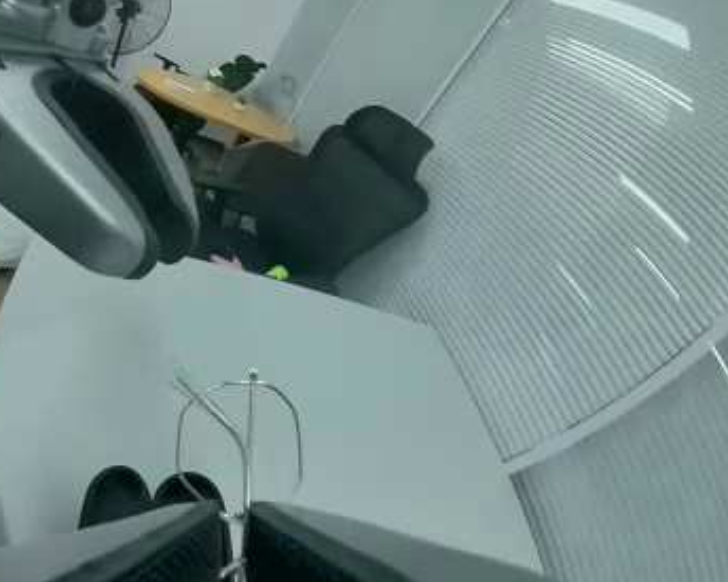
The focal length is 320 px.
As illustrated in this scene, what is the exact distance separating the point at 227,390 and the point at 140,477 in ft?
0.55

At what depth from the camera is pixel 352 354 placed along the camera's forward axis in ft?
1.98

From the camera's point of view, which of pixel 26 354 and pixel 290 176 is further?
pixel 290 176

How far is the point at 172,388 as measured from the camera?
1.007 feet

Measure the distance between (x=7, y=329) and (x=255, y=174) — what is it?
1.13 meters

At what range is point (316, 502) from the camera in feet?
1.11

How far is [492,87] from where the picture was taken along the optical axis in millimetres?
1006

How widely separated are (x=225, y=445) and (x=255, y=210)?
1.12 meters

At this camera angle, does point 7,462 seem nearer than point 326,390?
Yes

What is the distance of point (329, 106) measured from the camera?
1.64 metres

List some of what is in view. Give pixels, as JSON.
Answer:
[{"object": "wire-rimmed glasses", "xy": [246, 420]}]

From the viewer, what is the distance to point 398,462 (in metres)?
0.49

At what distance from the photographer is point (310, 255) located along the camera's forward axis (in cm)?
117.3

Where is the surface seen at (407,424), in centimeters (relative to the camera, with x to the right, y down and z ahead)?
(8.9, 23.8, 57.6)

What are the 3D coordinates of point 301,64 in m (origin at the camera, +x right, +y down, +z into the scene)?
(-0.307, -1.521, 1.950)

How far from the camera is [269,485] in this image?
312mm

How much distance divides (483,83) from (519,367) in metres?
0.88

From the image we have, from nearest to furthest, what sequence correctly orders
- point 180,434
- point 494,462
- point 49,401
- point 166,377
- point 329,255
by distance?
point 49,401
point 180,434
point 166,377
point 494,462
point 329,255
